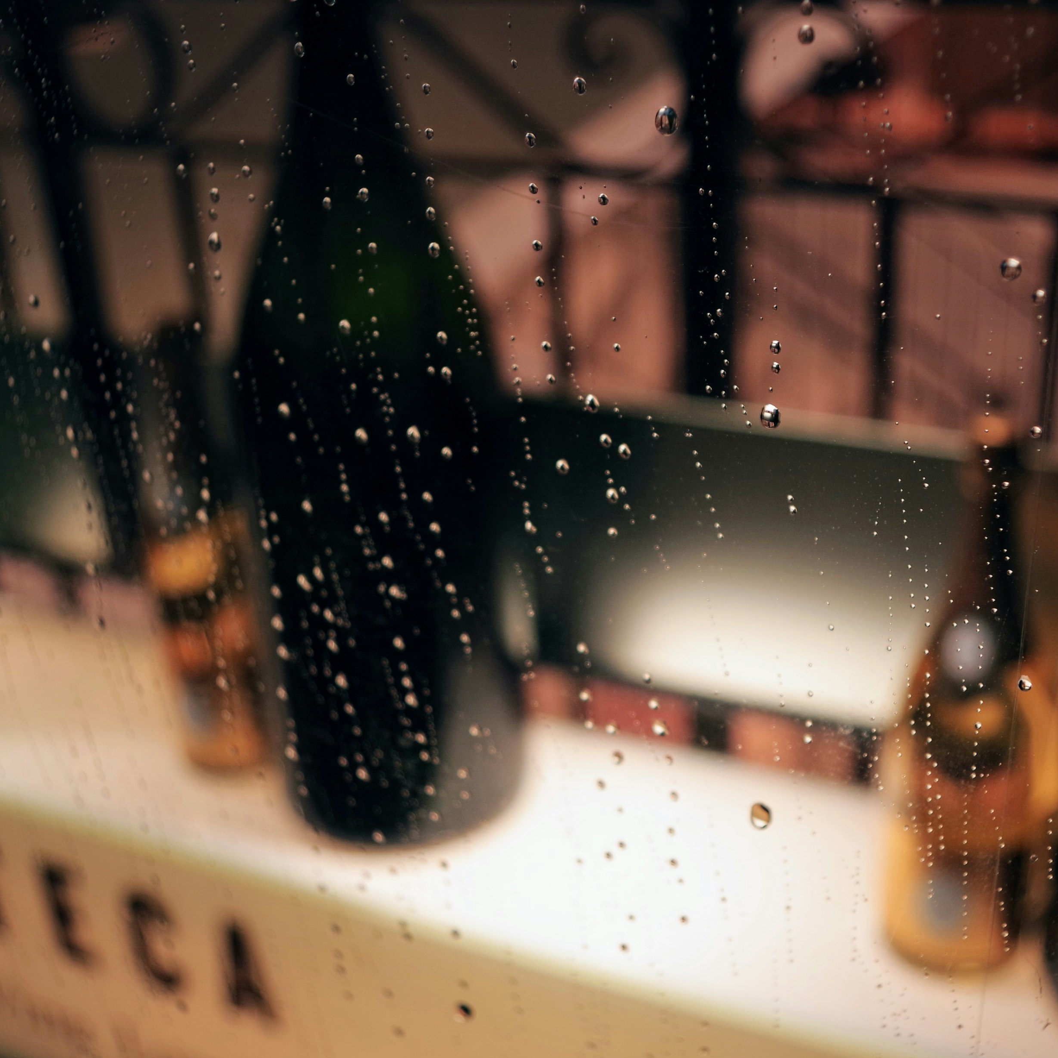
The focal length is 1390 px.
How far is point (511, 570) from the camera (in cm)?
77.2
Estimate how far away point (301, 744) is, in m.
0.855
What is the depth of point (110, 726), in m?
0.950
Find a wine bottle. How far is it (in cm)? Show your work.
Position in the image: (971, 744)
Opposite edges: (951, 967), (996, 416)
Apparent span = √((996 - 951)² + (967 - 416)²) = 553 px
Actual span ≈ 29.0 cm
Depth = focal length · actual span / apparent span = 1390 · 29.0 / 553 = 72.9 cm
